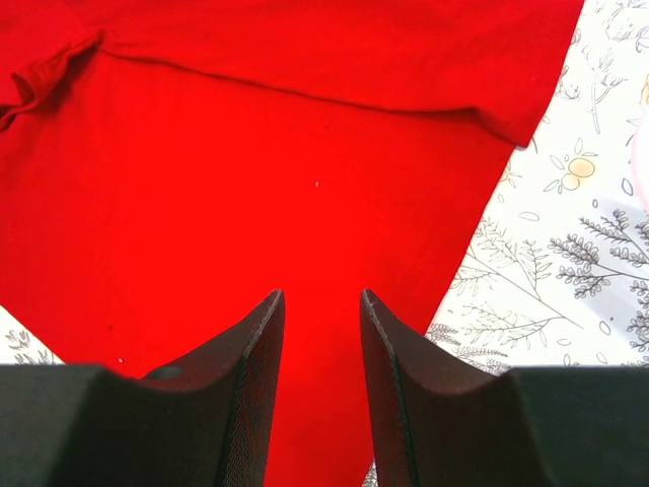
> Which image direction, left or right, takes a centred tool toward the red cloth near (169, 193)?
Left.
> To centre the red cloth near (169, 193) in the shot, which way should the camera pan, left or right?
Left.
